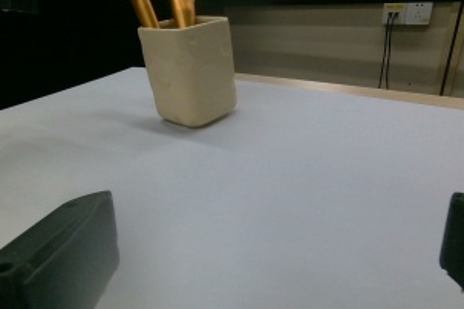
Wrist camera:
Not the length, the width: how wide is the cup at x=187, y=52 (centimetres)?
Close to 9.7 centimetres.
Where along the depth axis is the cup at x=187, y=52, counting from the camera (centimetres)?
Roughly 33.6 centimetres from the viewpoint.
